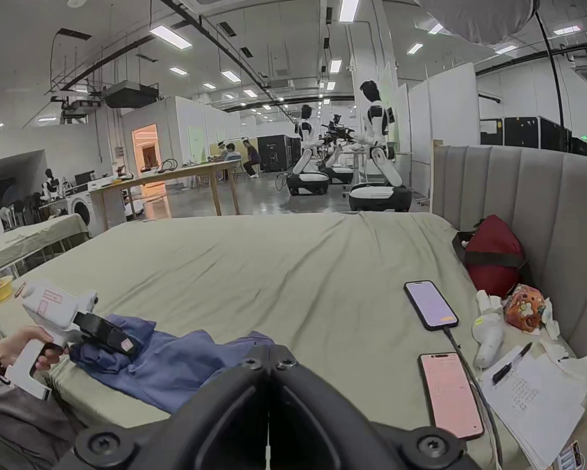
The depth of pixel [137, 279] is 62.9 cm.
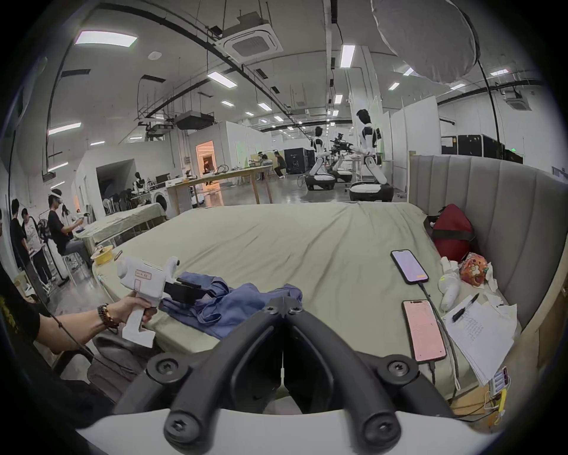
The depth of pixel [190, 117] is 502.9 cm.
